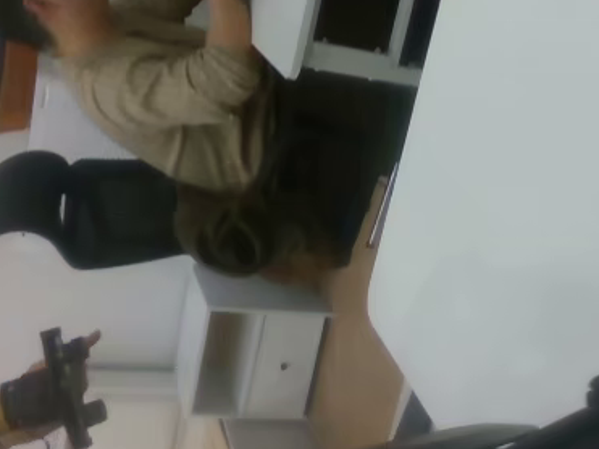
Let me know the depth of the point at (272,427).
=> about 114.5 inches
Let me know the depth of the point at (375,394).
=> about 97.6 inches
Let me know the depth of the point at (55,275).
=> about 114.0 inches
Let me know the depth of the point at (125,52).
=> about 73.4 inches
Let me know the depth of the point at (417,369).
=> about 30.3 inches
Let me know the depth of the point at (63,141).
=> about 105.5 inches
